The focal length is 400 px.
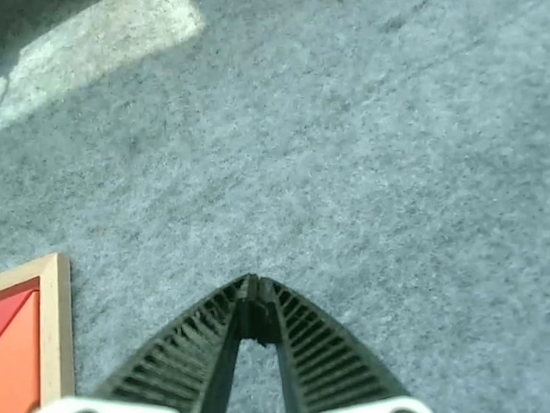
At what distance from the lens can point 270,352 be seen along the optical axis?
157 millimetres

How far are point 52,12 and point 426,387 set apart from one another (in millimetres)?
332

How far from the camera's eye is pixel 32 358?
0.171 metres

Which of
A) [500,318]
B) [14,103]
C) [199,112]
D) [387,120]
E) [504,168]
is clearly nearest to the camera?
[500,318]

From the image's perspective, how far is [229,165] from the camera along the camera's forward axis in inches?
7.96

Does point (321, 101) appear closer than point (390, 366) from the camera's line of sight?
No

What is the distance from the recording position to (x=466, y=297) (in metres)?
0.150

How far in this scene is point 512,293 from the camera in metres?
0.146

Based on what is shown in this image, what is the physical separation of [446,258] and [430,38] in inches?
4.55

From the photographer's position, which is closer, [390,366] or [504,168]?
[390,366]

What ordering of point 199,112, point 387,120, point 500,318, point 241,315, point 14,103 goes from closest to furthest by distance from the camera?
point 241,315 → point 500,318 → point 387,120 → point 199,112 → point 14,103

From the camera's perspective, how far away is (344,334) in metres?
0.095

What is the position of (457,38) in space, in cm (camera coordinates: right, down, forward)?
(9.1, -8.3, 20.0)

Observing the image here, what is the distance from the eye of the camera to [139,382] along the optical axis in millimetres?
82

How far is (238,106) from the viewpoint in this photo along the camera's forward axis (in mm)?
217

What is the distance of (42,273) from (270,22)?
181mm

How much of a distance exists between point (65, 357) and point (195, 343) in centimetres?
11.1

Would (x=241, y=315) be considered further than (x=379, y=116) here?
No

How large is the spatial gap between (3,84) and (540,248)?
321 millimetres

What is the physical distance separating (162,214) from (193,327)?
0.108 metres

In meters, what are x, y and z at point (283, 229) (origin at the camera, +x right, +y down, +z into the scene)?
(0.004, 0.010, 0.179)

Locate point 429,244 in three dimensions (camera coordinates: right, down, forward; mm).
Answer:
(62, 15, 161)

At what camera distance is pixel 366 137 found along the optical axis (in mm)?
189
